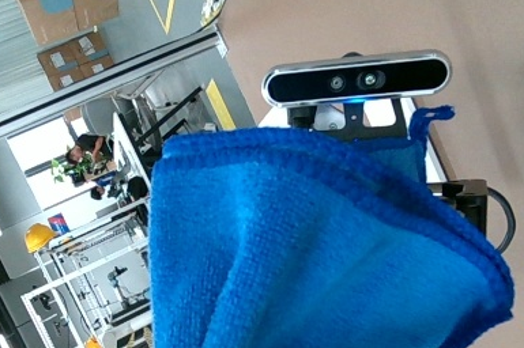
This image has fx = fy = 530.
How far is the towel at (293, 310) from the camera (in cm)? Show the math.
True size ~ 11.2 cm
Endpoints: (154, 326), (511, 287)
Size in the image = sqrt((511 - 154)**2 + (326 - 287)**2) = 359 px
Depth = focal length * true size / size in the image = 530 * 11.2 / 359 = 16.5 cm
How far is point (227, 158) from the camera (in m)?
0.156
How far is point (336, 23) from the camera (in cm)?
78.6
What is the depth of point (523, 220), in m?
0.614
